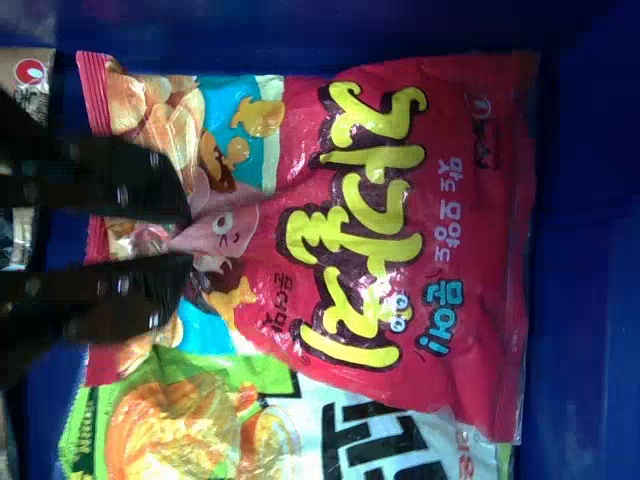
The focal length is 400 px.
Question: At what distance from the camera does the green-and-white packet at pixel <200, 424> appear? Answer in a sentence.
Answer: The distance from the camera to the green-and-white packet at pixel <200, 424> comes out to 19.1cm.

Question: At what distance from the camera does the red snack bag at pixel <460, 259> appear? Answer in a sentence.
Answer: The distance from the camera to the red snack bag at pixel <460, 259> comes out to 17.5cm.

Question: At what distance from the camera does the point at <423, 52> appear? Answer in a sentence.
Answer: The distance from the camera to the point at <423, 52> comes out to 20.1cm.

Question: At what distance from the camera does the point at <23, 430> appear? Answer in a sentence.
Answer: The distance from the camera to the point at <23, 430> comes out to 21.0cm.

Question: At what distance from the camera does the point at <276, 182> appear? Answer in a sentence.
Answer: The distance from the camera to the point at <276, 182> comes out to 18.6cm.

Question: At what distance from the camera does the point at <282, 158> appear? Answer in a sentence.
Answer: The distance from the camera to the point at <282, 158> comes out to 18.7cm.

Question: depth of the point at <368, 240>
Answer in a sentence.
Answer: The distance from the camera to the point at <368, 240> comes out to 17.1cm.

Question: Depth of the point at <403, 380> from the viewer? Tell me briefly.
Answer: The camera is separated from the point at <403, 380> by 17.5cm.

